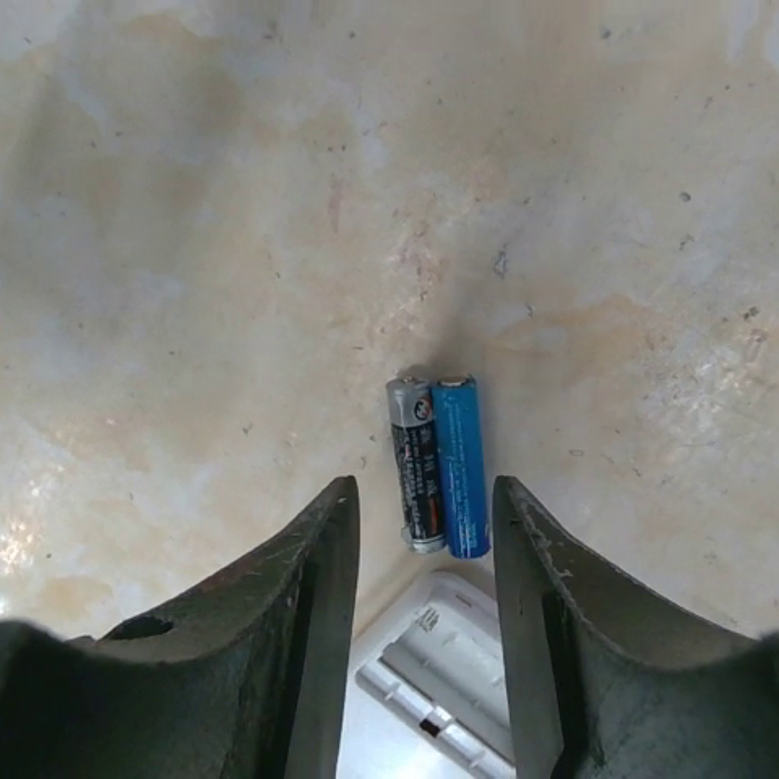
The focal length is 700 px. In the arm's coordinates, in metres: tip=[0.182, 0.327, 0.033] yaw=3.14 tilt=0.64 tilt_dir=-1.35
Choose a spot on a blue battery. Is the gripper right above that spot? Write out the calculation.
Blue battery: at (451, 390)
Going straight down, the gripper lands at: (435, 472)
Error right in the picture ~ 0.003 m
Error up in the picture ~ 0.019 m
Picture right, in the arm's axes = (cos(yaw), sin(yaw)) = (cos(3.14), sin(3.14)) = (-1.000, 0.002)
Picture up, in the arm's axes = (-sin(yaw), cos(yaw)) = (-0.002, -1.000)
Move = error right * picture right + error up * picture up = 0.003 * (-1.000, 0.002) + 0.019 * (-0.002, -1.000) = (-0.003, -0.019) m
Target = tip + move = (0.182, 0.327) + (-0.003, -0.019) = (0.179, 0.308) m
Distance to move = sqrt((-0.003)**2 + (-0.019)**2) = 0.019 m
Lined up (within 0.02 m)? 0.019 < 0.02, so yes
